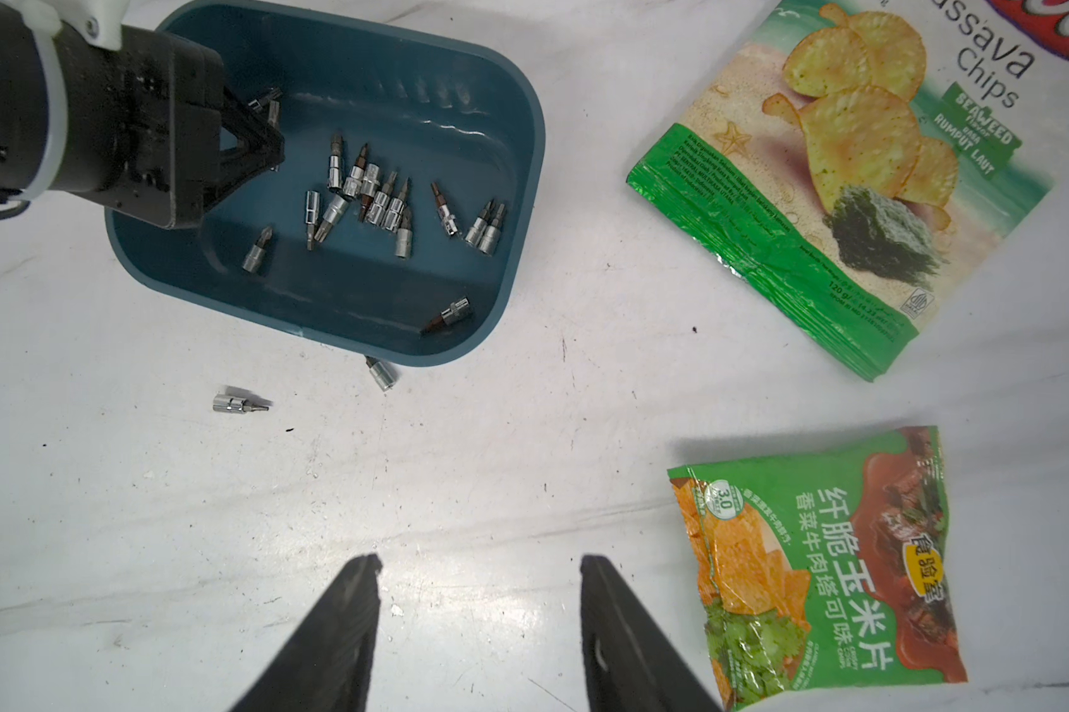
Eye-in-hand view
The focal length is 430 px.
1. How wide does the snack bag at pixel (817,534) measure?
13.2 cm
2. How far away does the snack bag at pixel (817,534) sit from the point where this was shot?
24.2 cm
